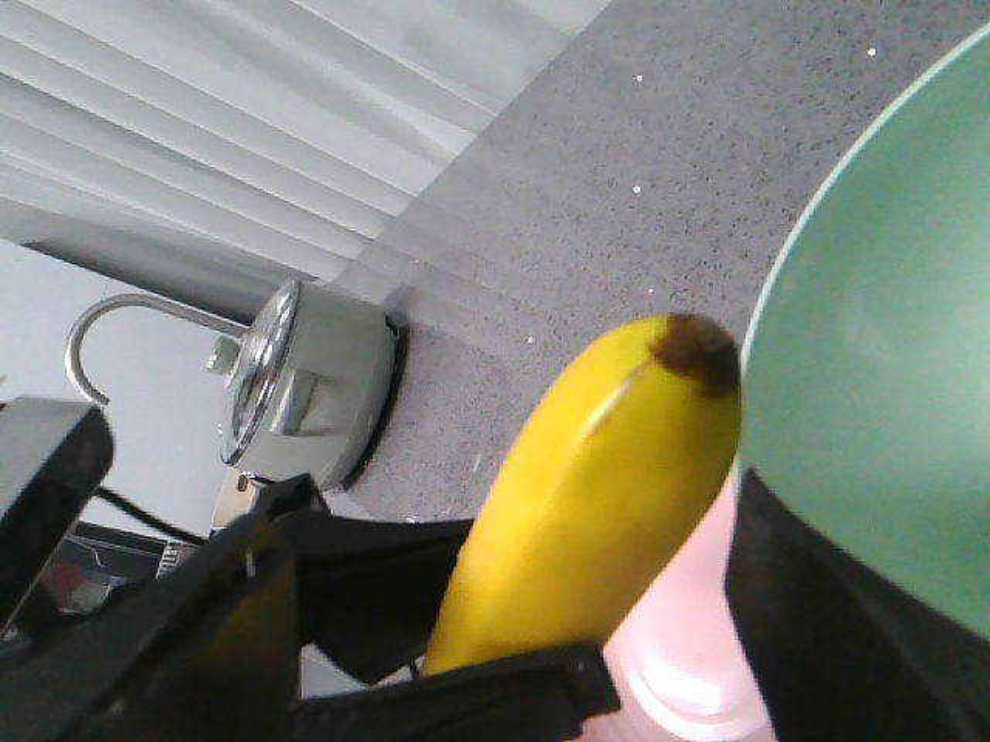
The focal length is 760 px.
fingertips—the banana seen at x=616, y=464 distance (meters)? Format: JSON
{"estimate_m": 0.028}
